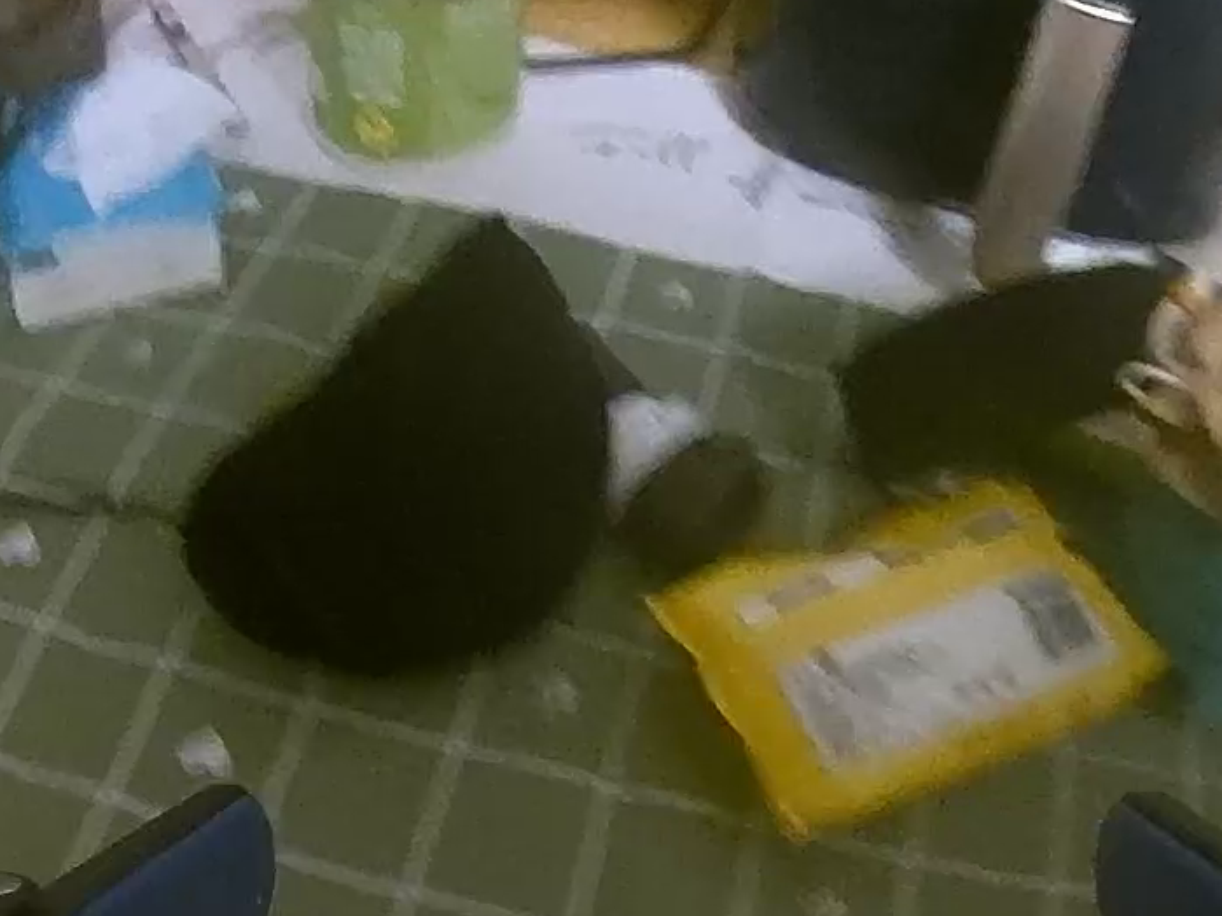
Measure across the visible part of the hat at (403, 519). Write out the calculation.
True span: about 13.7 cm
Edges: (266, 648), (595, 340)
Span in pixels = sqrt((595 - 266)^2 + (648 - 340)^2) = 451 px
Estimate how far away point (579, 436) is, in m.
0.387
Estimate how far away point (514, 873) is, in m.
0.351
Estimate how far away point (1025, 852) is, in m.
0.376
